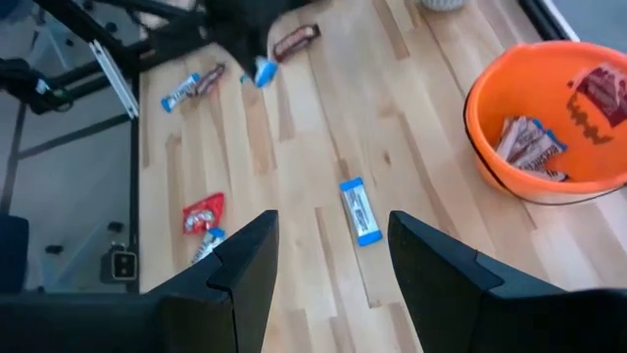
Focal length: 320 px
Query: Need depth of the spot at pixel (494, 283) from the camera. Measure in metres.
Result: 0.060
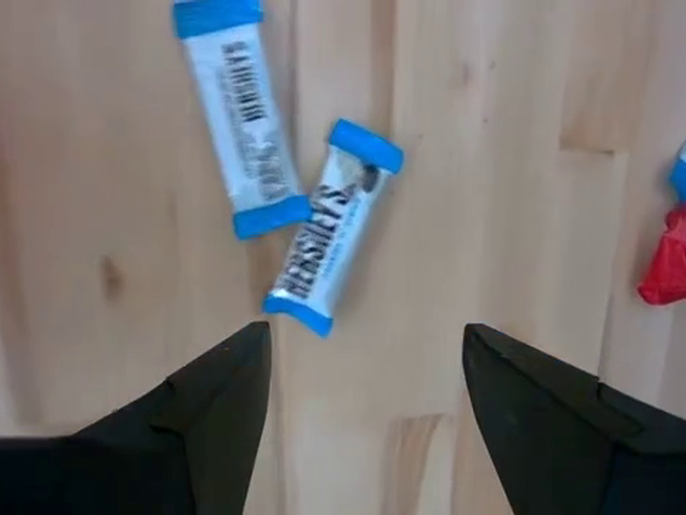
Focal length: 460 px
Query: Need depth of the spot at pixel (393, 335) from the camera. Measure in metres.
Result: 0.237
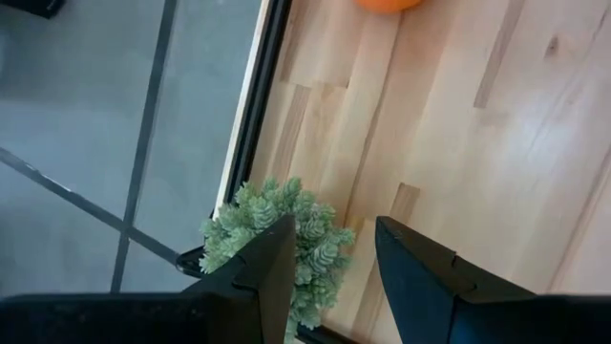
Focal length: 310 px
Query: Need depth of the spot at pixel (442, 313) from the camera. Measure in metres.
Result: 0.065
